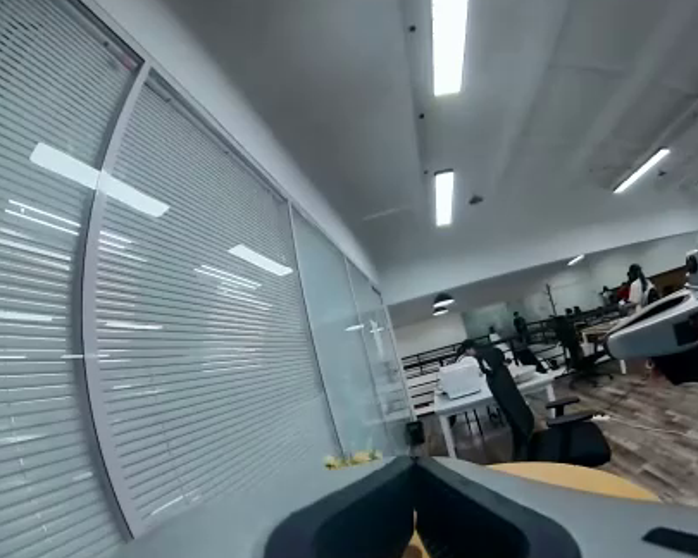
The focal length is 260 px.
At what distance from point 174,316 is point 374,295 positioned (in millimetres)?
3350

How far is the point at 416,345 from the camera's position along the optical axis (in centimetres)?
523.3

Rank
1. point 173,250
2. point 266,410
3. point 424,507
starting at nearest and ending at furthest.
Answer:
point 424,507 < point 173,250 < point 266,410

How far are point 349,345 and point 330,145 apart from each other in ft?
7.01

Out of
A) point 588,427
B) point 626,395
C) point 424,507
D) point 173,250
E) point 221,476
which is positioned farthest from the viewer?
point 626,395

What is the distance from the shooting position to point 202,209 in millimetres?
958

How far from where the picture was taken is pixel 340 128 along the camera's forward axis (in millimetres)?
2639

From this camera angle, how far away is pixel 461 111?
2.68 meters

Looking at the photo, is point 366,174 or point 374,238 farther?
point 374,238

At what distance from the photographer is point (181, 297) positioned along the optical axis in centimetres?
75.4

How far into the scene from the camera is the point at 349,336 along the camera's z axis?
2.12m

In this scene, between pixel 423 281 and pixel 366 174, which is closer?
pixel 366 174

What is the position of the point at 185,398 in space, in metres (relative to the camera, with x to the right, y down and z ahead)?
(-0.459, 0.299, 0.629)

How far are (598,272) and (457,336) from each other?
3.63 meters

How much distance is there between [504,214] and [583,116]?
2.14 m

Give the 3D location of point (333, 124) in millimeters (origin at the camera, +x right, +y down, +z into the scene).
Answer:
(-201, -1563, 2582)

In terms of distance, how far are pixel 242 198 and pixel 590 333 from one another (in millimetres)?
4901

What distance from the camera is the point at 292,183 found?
1914 millimetres

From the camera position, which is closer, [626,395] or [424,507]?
[424,507]

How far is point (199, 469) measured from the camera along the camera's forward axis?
554 millimetres

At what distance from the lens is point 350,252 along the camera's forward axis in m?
3.11

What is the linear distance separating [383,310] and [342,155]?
2.41 meters

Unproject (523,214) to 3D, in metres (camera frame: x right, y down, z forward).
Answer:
(3.120, -1.334, 4.164)
